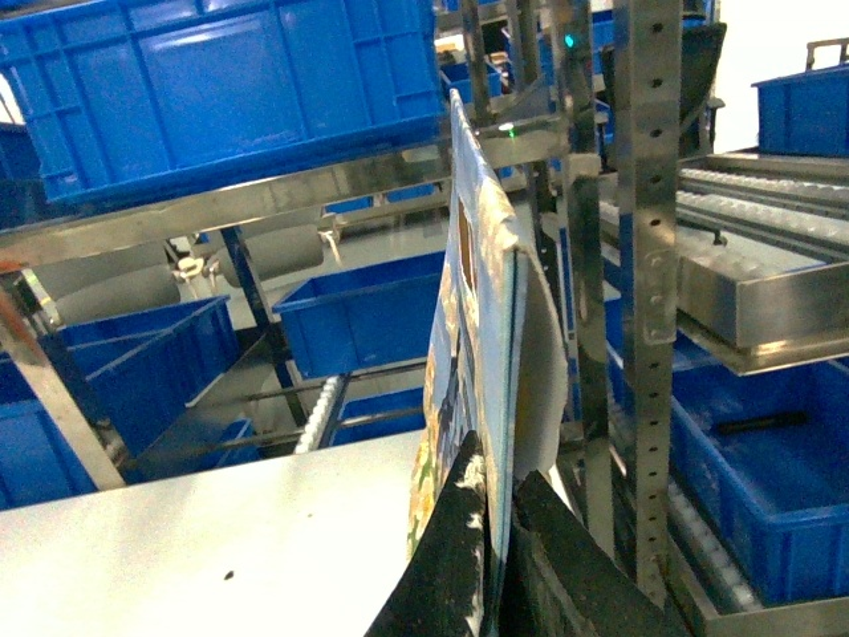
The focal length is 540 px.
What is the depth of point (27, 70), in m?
0.491
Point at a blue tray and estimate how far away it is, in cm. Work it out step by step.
Position in the image: (142, 106)
Endpoints: (23, 111), (435, 69)
Size in pixels = sqrt((435 - 23)^2 + (111 - 69)^2) = 414 px
Actual size: about 39.7 cm
Distance from the camera = focal length * actual size / size in pixels = 540 * 39.7 / 414 = 51.8 cm
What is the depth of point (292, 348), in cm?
108.9
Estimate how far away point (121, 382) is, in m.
0.866
